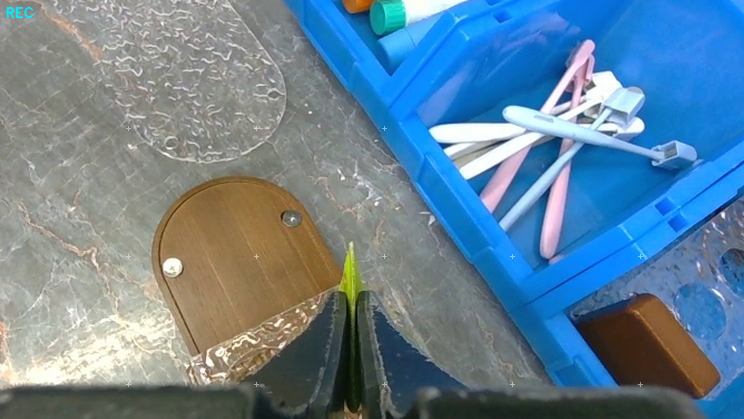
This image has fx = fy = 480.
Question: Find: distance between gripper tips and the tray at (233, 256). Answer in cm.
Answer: 16.6 centimetres

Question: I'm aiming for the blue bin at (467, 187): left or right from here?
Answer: right

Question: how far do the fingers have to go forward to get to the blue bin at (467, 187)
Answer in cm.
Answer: 13.9 centimetres

